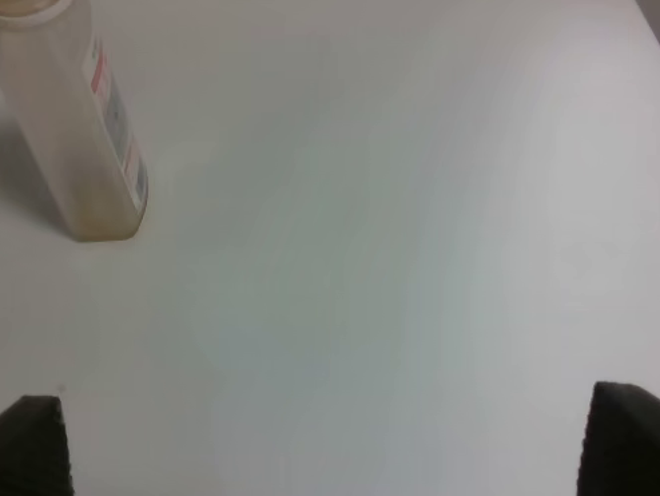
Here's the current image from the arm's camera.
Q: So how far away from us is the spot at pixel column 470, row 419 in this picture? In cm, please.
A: 34.3
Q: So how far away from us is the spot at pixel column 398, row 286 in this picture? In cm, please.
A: 38.7
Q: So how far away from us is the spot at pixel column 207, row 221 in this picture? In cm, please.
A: 41.7
